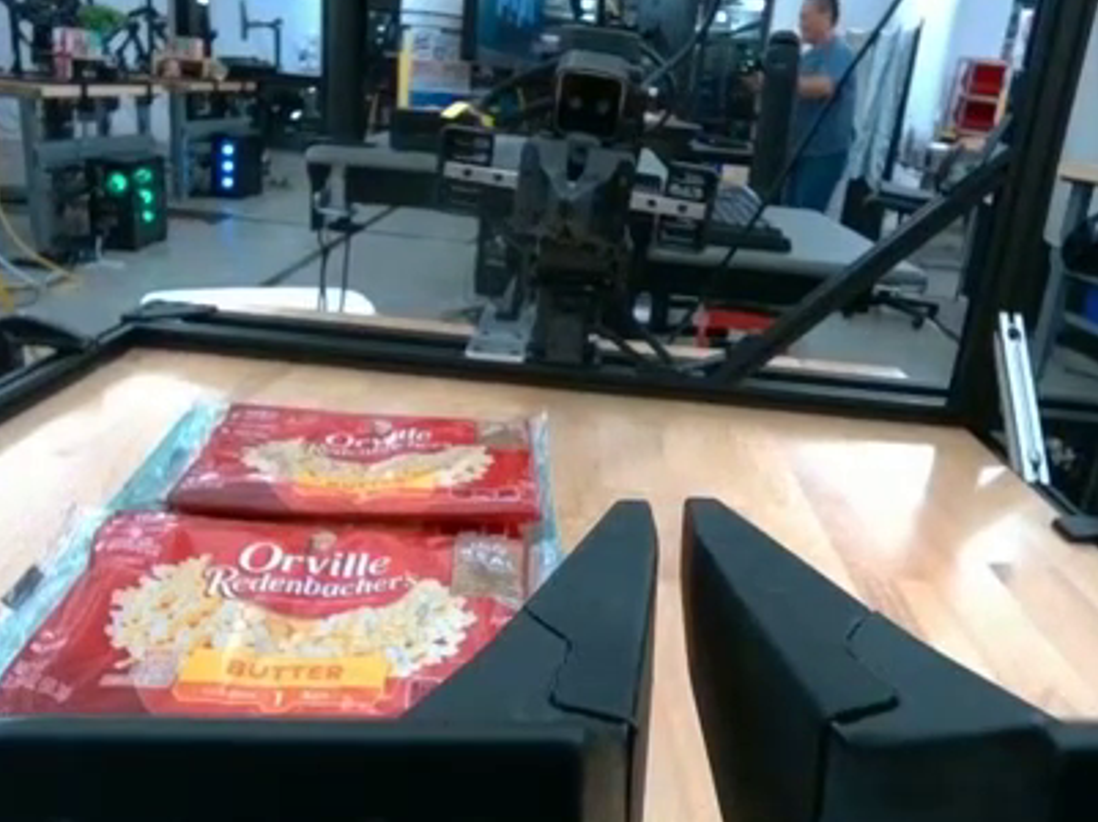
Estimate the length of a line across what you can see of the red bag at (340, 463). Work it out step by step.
Physical size: about 15.4 cm
Edge pixels: (196, 460), (536, 468)
Size in the image = sqrt((536 - 196)^2 + (468 - 460)^2) = 340 px
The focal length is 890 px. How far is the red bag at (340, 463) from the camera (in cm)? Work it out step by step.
Distance = focal length * physical size / size in the image = 890 * 15.4 / 340 = 40.3 cm
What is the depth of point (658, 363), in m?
0.793
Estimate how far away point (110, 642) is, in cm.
27.0
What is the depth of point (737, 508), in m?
0.571
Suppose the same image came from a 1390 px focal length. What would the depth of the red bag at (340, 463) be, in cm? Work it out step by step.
Distance = focal length * physical size / size in the image = 1390 * 15.4 / 340 = 63.0 cm
